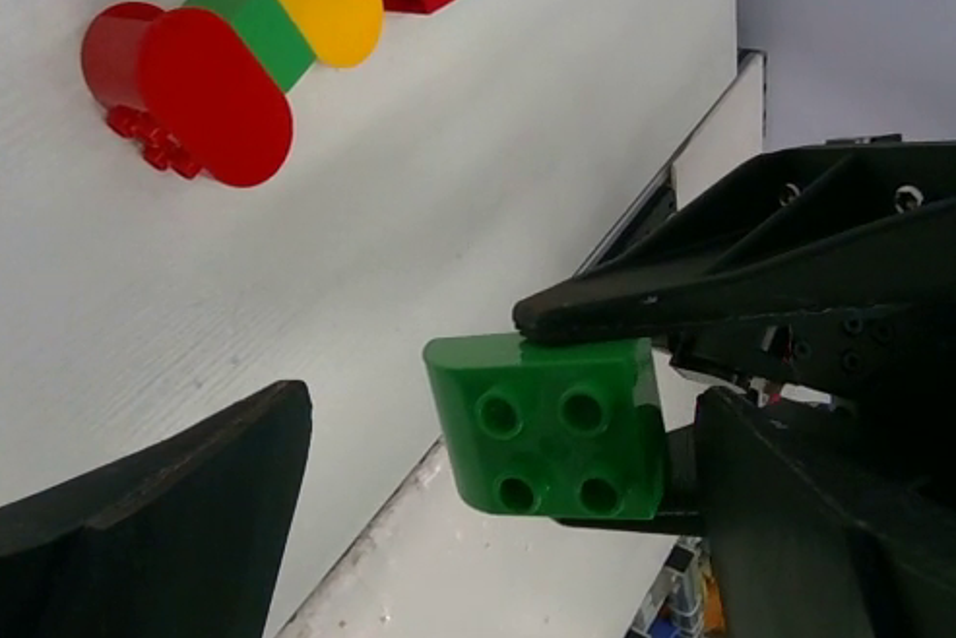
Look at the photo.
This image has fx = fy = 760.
Prompt: If the two objects were slid sideways until they lined up along the camera's line of sight, which would be blocked from view, the green lego at (553,431) or the green brick at (247,4)?
Options: the green lego | the green brick
Response: the green brick

Prompt: If the wrist camera were rolled a full turn about its viewing axis before the shot, which side of the green lego at (553,431) would the green brick at (247,4) appear on, left or right?
Options: right | left
Response: left

Prompt: Explaining to a person looking back at the camera: is the green brick at (247,4) on their left or right relative to the green lego at (553,431)?
Options: right | left
Response: right

